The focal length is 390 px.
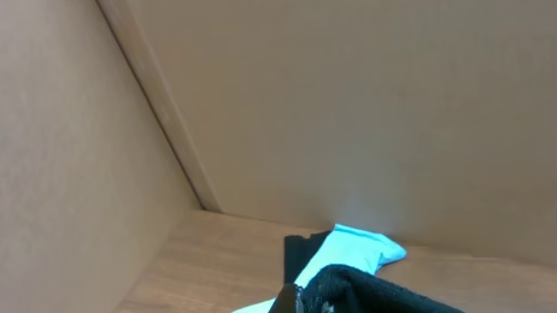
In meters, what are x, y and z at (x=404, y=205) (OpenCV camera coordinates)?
(0.239, 0.092, 0.719)

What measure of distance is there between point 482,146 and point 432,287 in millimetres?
301

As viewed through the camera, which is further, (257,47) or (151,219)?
(151,219)

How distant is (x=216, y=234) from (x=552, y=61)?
2.398ft

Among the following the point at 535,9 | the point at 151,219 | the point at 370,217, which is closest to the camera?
the point at 535,9

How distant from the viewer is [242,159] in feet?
2.580

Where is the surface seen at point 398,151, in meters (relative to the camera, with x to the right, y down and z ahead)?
(0.199, -0.009, 0.633)

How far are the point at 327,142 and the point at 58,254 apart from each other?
48.1cm

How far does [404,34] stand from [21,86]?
1.752ft

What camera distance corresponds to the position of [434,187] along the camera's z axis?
663 millimetres

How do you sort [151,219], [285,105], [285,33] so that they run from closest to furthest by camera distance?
[285,33], [285,105], [151,219]

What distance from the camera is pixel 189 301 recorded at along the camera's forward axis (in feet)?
2.566

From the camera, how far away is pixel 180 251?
0.895 m

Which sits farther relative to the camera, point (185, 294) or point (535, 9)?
point (185, 294)

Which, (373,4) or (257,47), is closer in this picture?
(373,4)

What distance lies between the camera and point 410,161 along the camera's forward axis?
0.639 m

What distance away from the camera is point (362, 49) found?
530 mm

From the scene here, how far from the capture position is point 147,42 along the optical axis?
664mm

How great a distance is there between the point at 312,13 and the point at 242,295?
54.0 cm

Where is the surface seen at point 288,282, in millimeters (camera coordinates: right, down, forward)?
(21, 246, 761)

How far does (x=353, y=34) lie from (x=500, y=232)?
46.7cm

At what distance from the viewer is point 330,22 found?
1.699 ft

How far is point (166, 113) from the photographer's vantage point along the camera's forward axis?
0.779 m
